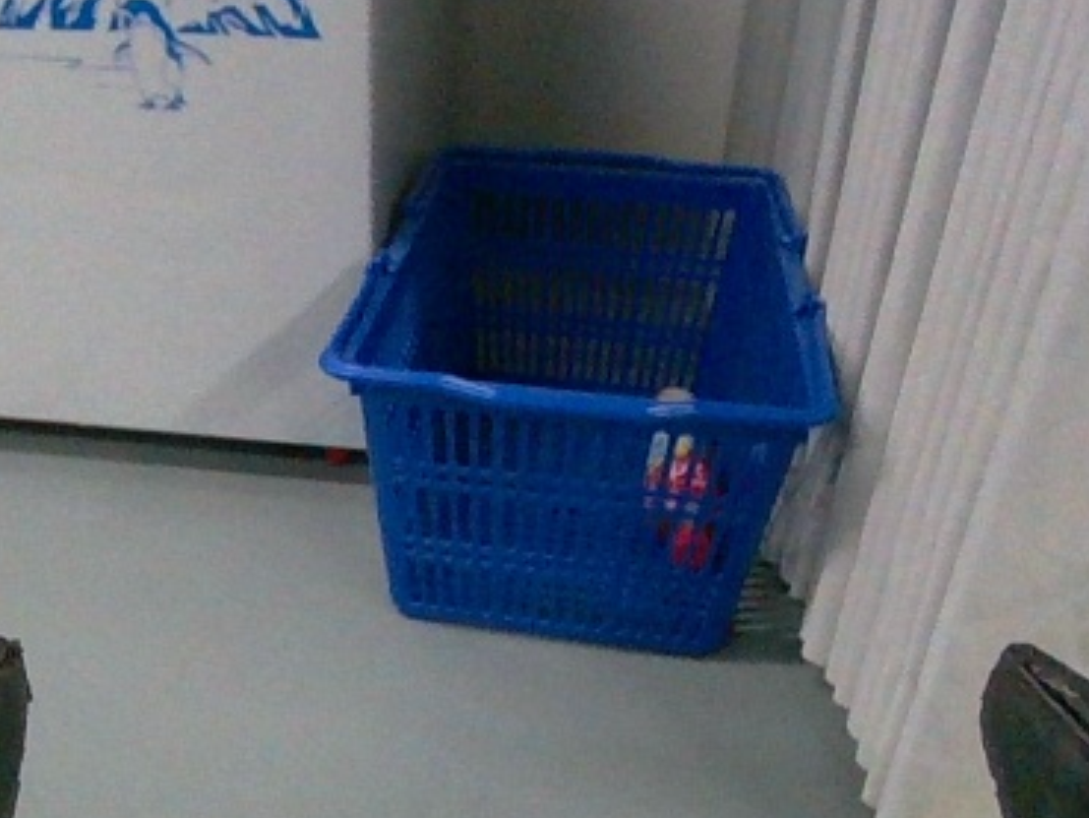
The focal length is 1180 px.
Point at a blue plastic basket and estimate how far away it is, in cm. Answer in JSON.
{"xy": [559, 512], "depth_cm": 83.4}
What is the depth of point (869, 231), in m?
0.740
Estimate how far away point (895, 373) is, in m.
0.703
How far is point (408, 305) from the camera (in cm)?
90.4
